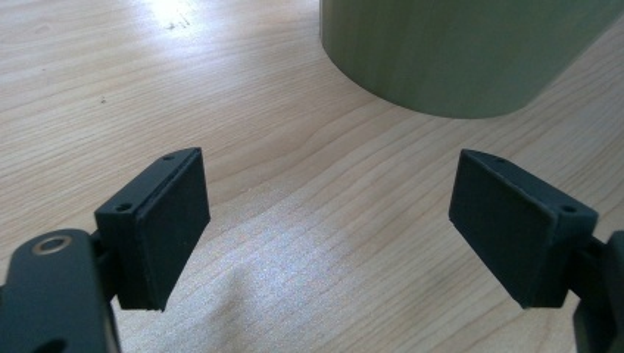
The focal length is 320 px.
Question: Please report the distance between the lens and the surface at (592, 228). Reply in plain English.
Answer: The estimated depth of the surface at (592, 228) from the camera is 0.068 meters.

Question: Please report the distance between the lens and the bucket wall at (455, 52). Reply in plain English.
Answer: The estimated depth of the bucket wall at (455, 52) from the camera is 0.154 meters.

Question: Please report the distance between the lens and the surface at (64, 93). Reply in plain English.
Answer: The estimated depth of the surface at (64, 93) from the camera is 0.181 meters.

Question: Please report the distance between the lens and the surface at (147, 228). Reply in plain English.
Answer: The estimated depth of the surface at (147, 228) from the camera is 0.070 meters.

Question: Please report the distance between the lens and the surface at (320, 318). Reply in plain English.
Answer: The estimated depth of the surface at (320, 318) from the camera is 0.123 meters.

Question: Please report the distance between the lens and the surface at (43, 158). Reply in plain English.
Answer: The estimated depth of the surface at (43, 158) from the camera is 0.156 meters.

